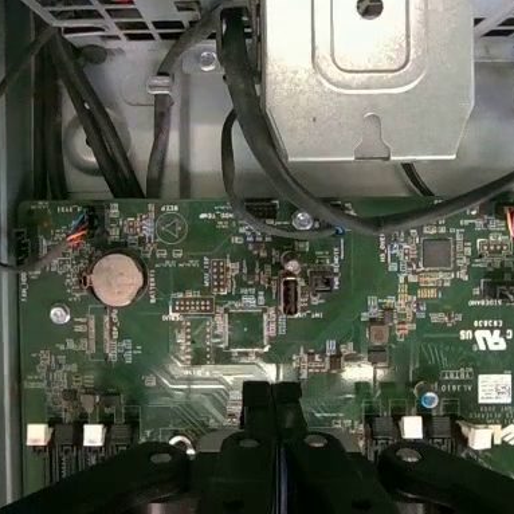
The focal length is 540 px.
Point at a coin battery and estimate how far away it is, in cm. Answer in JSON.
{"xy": [117, 275], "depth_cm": 20.0}
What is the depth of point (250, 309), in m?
0.205
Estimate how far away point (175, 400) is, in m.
0.206
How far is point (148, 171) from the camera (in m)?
0.218
